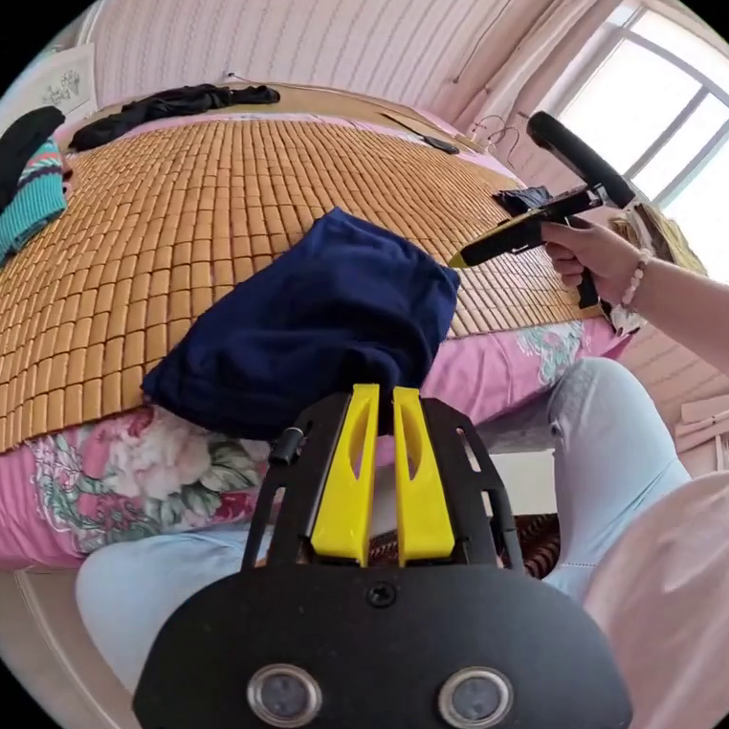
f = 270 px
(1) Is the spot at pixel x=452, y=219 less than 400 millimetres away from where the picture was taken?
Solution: No
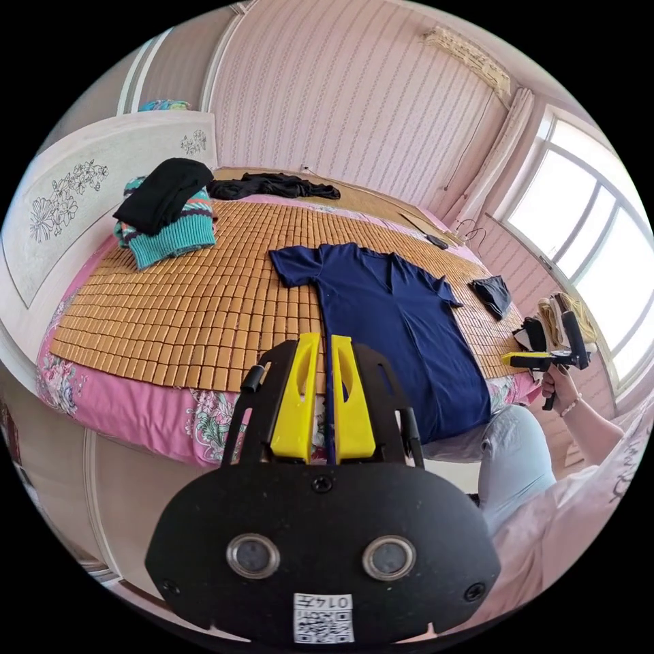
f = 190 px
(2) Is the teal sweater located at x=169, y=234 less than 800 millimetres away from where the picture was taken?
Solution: Yes
